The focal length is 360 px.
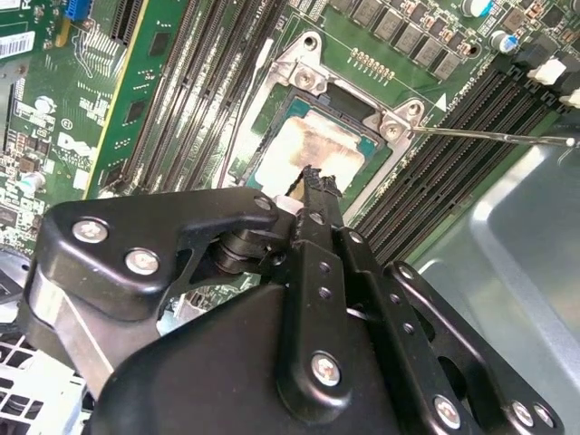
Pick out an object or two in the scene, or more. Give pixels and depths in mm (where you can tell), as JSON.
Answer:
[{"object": "thin wire locking lever", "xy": [489, 136]}, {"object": "cpu", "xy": [313, 146], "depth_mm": 166}]

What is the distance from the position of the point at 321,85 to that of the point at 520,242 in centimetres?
11.6

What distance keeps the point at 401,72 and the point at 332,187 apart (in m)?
0.058

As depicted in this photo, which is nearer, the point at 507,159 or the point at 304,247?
the point at 304,247

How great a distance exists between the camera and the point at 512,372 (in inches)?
3.64

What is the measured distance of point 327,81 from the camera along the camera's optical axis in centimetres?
15.4

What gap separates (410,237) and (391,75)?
9.1 centimetres

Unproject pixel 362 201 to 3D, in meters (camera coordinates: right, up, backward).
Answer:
(0.040, 0.008, -0.192)

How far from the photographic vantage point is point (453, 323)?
0.104m

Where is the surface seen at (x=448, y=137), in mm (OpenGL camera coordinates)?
(75, 37, -168)

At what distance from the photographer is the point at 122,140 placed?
154 millimetres

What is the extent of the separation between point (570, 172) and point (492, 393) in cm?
12.2

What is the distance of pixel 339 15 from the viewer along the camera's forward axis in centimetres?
14.3

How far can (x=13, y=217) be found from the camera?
0.201 metres

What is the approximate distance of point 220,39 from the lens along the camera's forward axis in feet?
0.484

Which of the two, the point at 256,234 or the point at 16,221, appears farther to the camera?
the point at 16,221

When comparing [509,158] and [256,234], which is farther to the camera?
[509,158]

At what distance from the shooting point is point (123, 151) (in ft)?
0.529
